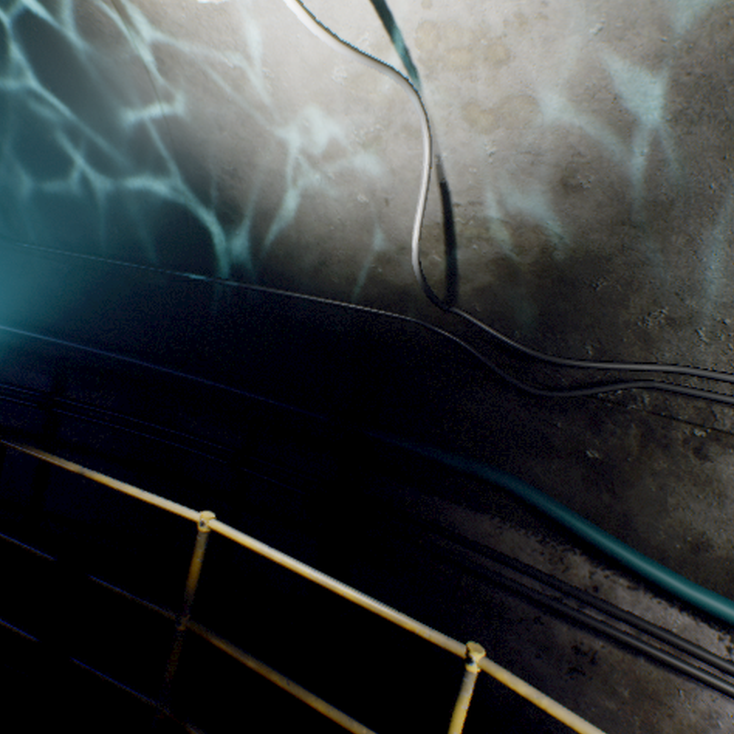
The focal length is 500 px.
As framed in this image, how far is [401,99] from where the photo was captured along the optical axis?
2526 millimetres

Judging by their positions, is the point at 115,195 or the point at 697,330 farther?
the point at 115,195

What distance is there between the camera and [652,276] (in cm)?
249

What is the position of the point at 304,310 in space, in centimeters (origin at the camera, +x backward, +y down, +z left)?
(-360, -41, 46)

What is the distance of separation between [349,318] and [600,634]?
8.05ft

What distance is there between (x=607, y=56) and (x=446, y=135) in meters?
0.80

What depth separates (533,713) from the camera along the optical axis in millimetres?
3021

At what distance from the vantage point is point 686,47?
6.04 feet

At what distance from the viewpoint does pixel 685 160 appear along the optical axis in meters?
2.13

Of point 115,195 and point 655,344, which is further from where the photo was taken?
point 115,195

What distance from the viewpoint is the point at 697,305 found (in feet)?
7.94

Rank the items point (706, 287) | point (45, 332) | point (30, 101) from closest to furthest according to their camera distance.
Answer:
point (706, 287) → point (30, 101) → point (45, 332)

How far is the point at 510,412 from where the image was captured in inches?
121

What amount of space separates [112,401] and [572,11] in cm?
398

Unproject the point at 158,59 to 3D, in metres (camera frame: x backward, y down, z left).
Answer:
(-2.89, -1.80, 1.22)

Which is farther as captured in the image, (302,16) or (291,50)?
(291,50)

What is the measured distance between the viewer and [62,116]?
334 centimetres

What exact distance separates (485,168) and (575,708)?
10.1ft

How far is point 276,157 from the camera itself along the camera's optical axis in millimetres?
3097

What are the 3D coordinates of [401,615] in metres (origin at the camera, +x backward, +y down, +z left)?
(-1.96, 0.98, -0.14)

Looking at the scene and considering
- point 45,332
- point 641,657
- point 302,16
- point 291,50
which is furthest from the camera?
point 45,332

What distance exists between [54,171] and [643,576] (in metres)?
4.62

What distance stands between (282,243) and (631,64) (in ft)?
7.34
